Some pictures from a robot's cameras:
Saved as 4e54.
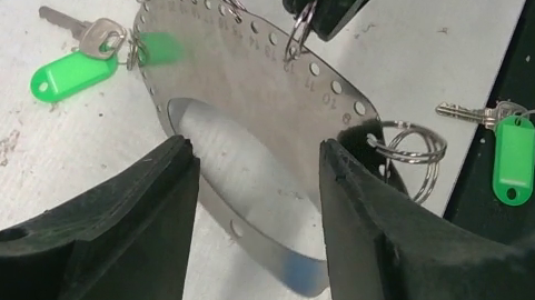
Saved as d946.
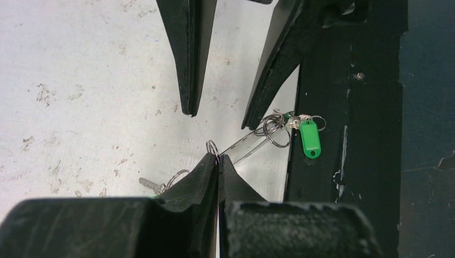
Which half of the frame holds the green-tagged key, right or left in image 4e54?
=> Right.
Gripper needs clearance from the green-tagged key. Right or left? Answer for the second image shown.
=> Left.
